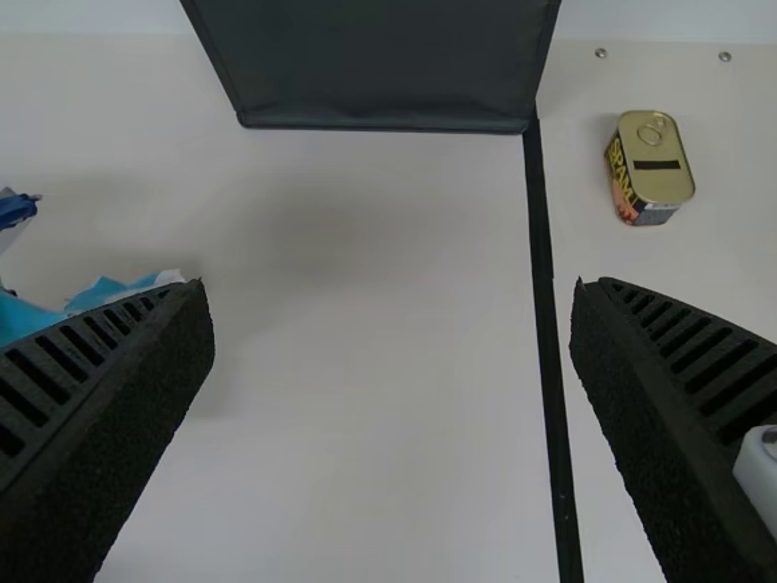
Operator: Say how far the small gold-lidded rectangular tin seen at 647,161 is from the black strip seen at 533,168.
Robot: approx. 10.4 centimetres
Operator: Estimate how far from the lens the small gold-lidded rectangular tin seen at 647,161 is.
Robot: approx. 46.6 centimetres
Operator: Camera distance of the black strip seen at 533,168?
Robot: approx. 51.4 centimetres
